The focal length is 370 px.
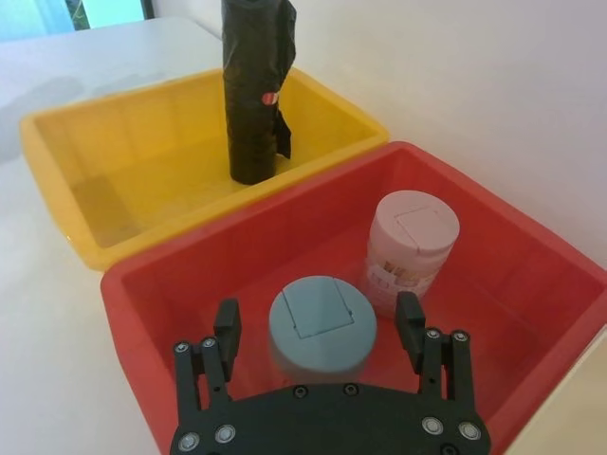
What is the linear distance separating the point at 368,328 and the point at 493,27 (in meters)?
0.242

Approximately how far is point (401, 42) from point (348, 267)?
0.209 meters

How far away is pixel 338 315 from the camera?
166 mm

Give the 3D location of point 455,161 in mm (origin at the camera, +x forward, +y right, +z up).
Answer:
(335, 136, 60)

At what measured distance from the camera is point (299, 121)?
0.361m

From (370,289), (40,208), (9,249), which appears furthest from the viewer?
(40,208)

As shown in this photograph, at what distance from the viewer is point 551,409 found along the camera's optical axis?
0.739 feet

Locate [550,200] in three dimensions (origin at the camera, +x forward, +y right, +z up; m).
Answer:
(0.287, 0.190, 0.021)

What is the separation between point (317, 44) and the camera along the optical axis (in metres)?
0.408

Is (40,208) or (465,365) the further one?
(40,208)

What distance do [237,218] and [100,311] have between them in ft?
0.388

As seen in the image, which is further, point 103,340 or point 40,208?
point 40,208

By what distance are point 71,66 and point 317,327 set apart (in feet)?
1.603

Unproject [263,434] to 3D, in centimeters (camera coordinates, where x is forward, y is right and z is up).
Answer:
(10.2, -1.2, -5.7)

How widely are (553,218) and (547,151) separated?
0.054 meters

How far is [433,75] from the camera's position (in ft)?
1.049

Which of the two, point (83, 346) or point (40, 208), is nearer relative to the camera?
point (83, 346)

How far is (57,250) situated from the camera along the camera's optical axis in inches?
10.80

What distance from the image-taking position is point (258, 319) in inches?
9.77

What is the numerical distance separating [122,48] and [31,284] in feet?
1.250

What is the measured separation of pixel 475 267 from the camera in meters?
0.269

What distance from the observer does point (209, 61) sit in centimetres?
50.5

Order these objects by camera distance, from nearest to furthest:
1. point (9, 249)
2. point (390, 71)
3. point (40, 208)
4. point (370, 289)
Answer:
point (370, 289) → point (9, 249) → point (40, 208) → point (390, 71)
